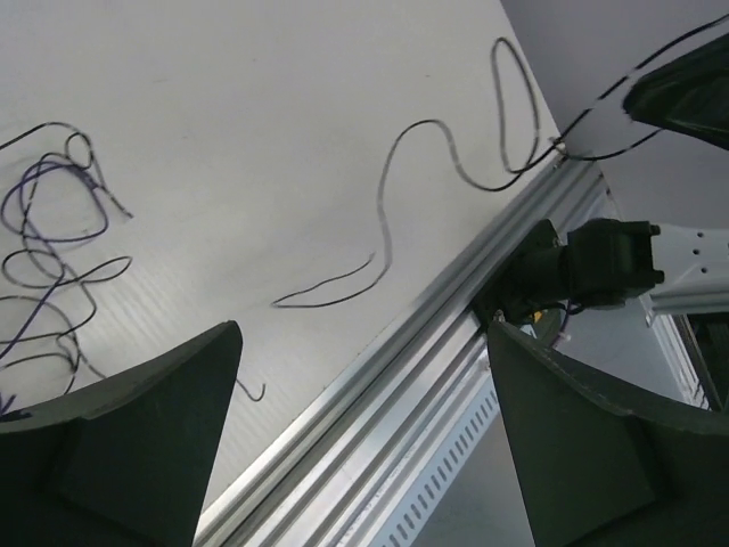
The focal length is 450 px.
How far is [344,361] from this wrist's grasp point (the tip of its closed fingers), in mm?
245

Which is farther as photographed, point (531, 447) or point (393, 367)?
point (393, 367)

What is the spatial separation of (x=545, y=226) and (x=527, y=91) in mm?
205

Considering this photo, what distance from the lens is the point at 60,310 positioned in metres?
0.275

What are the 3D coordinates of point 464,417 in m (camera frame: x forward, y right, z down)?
(0.466, 0.118, 0.139)

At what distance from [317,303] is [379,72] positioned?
0.843 ft

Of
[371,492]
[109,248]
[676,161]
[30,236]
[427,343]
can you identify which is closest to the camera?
[30,236]

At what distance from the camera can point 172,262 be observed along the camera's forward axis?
315 mm

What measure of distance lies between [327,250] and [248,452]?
0.177 m

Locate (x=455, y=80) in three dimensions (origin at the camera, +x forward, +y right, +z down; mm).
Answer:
(526, 124, -250)

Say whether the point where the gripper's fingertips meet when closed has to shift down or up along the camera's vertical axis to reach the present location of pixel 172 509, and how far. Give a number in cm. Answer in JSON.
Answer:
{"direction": "down", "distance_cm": 3.3}

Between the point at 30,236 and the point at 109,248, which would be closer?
the point at 30,236

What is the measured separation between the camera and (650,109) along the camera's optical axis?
16.3 cm

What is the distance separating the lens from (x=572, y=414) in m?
0.086

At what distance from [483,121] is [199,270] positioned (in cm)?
40.8

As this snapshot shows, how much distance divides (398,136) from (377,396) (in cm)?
26.4

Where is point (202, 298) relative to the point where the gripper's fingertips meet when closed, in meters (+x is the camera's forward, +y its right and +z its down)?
(0.175, -0.109, -0.009)

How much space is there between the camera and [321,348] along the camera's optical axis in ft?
1.239

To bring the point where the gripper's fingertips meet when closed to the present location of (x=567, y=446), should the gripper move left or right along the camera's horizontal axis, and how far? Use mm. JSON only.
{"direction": "right", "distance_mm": 46}

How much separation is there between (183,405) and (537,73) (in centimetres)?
76.2

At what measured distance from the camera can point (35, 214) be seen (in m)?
0.273

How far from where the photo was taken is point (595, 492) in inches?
3.04

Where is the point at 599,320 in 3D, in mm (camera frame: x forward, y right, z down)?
(647, 371, 51)

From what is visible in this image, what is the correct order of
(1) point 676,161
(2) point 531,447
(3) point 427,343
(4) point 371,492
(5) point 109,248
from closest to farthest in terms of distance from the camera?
(2) point 531,447 < (5) point 109,248 < (4) point 371,492 < (3) point 427,343 < (1) point 676,161

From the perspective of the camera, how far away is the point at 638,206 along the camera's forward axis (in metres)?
0.716

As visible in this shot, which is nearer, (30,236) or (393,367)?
(30,236)

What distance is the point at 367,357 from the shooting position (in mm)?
404
